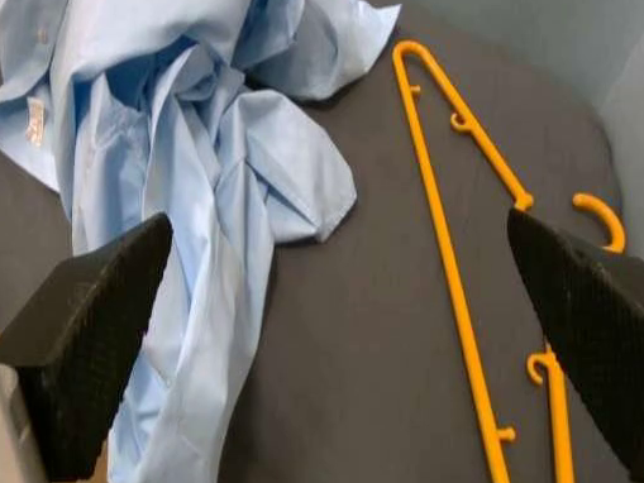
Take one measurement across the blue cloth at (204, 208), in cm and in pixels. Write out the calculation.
Physical size ≈ 28.3 cm
Edge pixels: (21, 166), (327, 236)
Size in the image = √((327 - 21)² + (236 - 166)²) = 314 px
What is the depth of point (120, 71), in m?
0.305
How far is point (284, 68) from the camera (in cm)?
42.7
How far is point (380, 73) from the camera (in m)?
0.491
